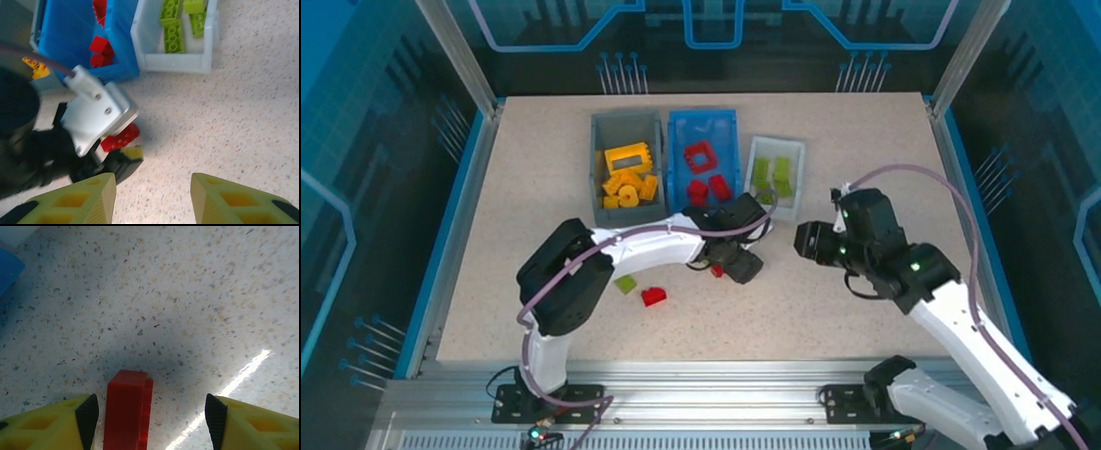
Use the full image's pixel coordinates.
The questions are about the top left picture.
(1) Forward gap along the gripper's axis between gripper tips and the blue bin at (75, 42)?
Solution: ~32.5 cm
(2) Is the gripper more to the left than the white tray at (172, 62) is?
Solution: yes
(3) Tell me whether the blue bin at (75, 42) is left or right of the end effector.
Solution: left
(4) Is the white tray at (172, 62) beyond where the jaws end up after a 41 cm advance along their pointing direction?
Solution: no
